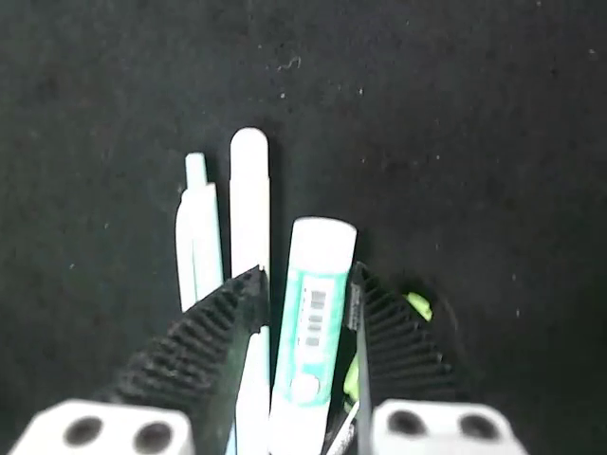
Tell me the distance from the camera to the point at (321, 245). 0.125 m
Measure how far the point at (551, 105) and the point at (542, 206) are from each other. 0.031 m
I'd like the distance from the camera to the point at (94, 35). 0.138 m
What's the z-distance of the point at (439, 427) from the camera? 0.076 m
